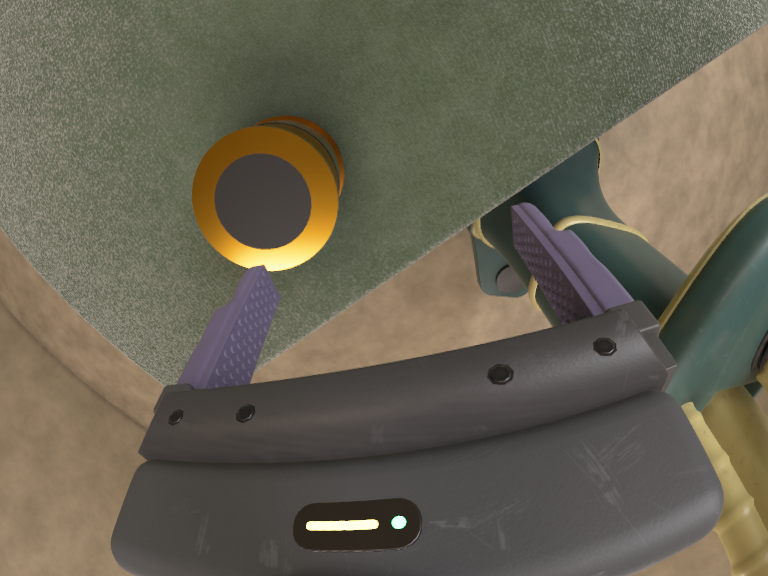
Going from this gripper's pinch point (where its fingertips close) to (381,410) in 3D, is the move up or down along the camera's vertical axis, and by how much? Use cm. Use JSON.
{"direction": "down", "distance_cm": 3.6}

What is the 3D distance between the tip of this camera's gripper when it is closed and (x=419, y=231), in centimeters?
28.3

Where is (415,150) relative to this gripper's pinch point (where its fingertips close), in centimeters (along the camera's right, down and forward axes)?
(3.4, -13.9, 22.0)

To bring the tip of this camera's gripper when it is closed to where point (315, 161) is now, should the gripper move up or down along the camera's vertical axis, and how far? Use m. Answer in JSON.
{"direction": "up", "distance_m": 0.089}

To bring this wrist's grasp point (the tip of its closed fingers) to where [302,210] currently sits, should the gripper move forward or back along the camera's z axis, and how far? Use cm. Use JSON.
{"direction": "forward", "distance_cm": 14.2}

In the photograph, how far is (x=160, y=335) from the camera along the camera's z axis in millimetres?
494

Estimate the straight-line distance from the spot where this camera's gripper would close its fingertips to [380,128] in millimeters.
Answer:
259

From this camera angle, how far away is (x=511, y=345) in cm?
6.3

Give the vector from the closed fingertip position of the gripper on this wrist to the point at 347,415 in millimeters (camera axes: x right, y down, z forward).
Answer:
(-8, 38, -92)

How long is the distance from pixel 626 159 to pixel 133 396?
8.932 feet

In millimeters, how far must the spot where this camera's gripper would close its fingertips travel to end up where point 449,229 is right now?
292

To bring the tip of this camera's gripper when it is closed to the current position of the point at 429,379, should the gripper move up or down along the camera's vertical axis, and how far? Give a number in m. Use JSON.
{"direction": "down", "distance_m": 0.032}

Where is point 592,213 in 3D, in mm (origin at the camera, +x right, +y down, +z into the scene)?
(429, -153, 624)

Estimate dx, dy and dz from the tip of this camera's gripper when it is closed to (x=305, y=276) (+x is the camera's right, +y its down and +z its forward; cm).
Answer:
(-10.4, 0.0, 29.9)

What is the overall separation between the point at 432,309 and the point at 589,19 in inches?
46.56

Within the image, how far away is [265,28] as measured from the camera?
0.935 ft

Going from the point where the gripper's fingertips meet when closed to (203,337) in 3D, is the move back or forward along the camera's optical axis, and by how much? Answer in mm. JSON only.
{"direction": "back", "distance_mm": 35}

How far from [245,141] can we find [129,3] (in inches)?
11.11

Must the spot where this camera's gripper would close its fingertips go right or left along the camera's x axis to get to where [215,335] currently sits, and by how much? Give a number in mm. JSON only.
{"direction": "left", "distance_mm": 62}

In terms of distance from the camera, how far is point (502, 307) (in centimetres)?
140.6
